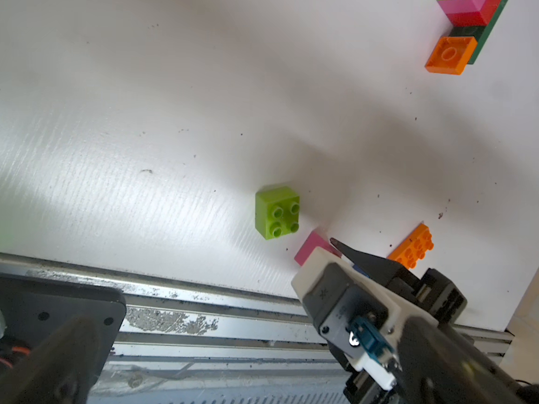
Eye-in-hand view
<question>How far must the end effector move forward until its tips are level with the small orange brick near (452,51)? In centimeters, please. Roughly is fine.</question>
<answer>The remaining forward travel before the fingers are even with the small orange brick near (452,51) is 24 centimeters.</answer>
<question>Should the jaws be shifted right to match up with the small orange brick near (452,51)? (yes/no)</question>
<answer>Yes</answer>
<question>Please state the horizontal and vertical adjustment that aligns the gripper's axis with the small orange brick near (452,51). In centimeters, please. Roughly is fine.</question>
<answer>The alignment correction needed for the small orange brick near (452,51) in the end effector's frame is 19 centimeters right and 4 centimeters up.</answer>
